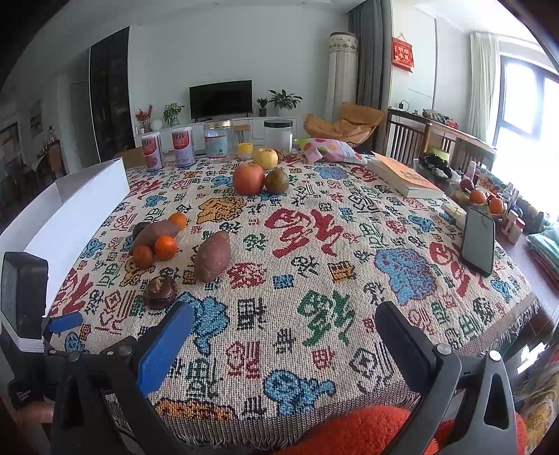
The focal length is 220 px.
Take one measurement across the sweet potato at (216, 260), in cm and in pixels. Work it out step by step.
Real span: about 4.2 cm
Edge pixels: (200, 245), (226, 269)
Span in pixels = sqrt((226 - 200)^2 + (269 - 245)^2) = 35 px
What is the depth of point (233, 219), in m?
0.353
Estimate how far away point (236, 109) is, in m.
2.514
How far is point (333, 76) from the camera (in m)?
2.162
